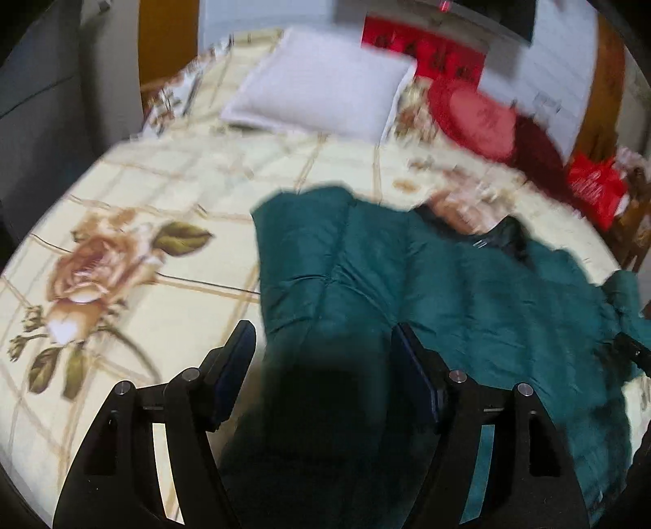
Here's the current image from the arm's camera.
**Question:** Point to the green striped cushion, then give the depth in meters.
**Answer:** not visible

**Question:** Where in the image do you see the white pillow, and how far from the camera (in meters)?
**Answer:** <325, 81>, 0.46 metres

**Question:** does the red round cushion sit closer to the lens than pixel <156, 311> does
**Answer:** no

**Question:** Does this frame include the cream floral sheet?
**Answer:** yes

